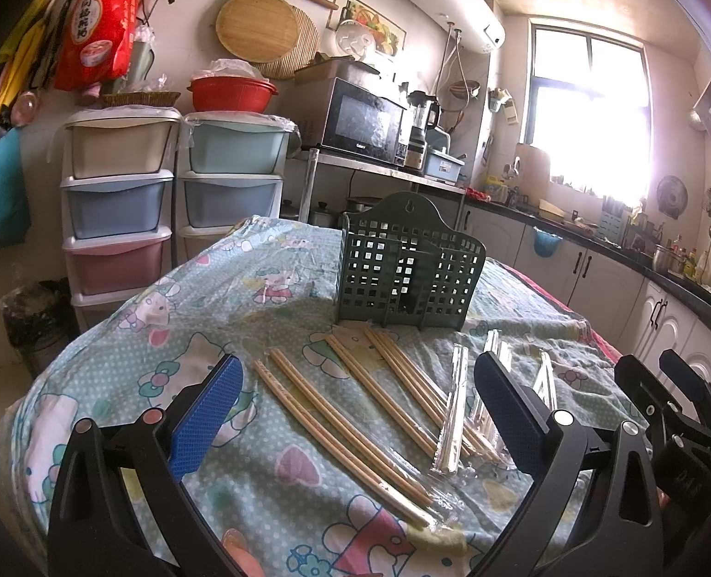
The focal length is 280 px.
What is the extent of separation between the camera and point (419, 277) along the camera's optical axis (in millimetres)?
330

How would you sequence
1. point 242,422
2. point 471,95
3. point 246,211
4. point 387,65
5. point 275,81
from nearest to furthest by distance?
point 242,422
point 246,211
point 275,81
point 387,65
point 471,95

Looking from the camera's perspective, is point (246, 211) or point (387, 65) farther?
point (387, 65)

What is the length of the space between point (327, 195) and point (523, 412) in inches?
55.14

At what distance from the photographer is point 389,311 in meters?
0.341

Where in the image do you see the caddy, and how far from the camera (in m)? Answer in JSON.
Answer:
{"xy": [410, 274], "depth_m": 0.332}

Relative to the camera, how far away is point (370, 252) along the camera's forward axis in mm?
310

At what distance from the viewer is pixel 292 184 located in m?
1.191

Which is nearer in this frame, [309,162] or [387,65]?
[309,162]

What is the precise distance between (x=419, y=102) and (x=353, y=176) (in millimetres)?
534

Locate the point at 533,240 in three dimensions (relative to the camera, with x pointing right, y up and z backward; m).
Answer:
(1.015, 0.268, -1.380)

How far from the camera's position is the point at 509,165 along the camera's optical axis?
1571 millimetres

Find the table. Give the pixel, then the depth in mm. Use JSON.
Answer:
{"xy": [125, 339], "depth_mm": 210}

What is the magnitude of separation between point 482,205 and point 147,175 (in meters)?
1.678

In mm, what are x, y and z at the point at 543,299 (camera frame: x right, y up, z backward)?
(436, -28, -557)

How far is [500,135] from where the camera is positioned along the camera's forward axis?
1.805 m

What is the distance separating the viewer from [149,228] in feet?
2.016

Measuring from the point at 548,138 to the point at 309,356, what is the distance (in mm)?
2440

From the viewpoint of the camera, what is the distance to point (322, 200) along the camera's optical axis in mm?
1333
